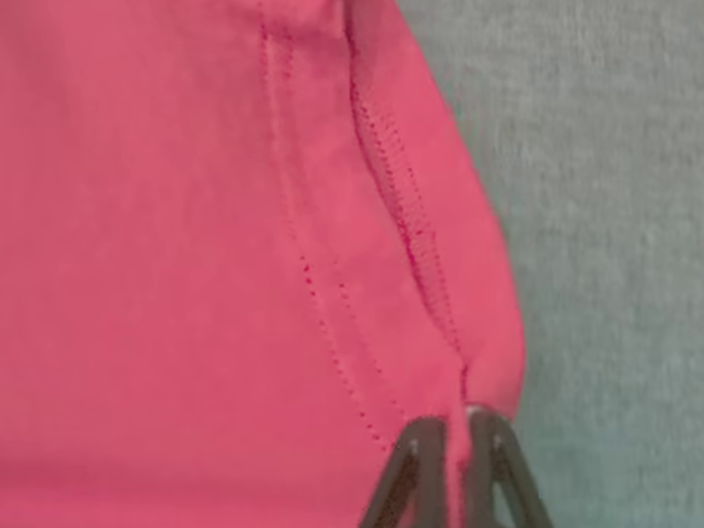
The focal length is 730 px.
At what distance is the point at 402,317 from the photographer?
0.146 m

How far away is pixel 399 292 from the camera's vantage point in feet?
0.487

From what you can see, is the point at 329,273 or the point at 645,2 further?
the point at 645,2

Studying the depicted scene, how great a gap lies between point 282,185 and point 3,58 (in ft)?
0.241

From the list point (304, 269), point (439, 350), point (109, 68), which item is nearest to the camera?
point (439, 350)

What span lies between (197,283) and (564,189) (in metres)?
0.086

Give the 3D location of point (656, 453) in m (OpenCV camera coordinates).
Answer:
(0.067, 0.041, 0.150)

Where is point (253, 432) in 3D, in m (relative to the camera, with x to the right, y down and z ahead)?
(-0.020, 0.034, 0.147)

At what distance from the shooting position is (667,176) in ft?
0.554

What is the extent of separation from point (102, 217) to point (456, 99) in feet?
0.280

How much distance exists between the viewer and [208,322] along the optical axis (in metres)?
0.162

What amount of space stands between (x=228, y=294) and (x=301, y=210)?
2.4cm

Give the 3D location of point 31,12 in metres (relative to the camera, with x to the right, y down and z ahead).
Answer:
(-0.073, -0.057, 0.189)

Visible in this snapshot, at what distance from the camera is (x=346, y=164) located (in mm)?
162

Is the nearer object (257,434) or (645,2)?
(257,434)

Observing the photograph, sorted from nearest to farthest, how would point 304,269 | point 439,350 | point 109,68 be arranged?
point 439,350 → point 304,269 → point 109,68

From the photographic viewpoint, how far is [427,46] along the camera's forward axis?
7.26 inches

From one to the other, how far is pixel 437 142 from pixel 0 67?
0.102 metres

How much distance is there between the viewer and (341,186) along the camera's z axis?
0.160m

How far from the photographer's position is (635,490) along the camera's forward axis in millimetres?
149

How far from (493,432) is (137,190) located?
0.358ft

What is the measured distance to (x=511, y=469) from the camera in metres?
0.090

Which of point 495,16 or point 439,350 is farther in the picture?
point 495,16
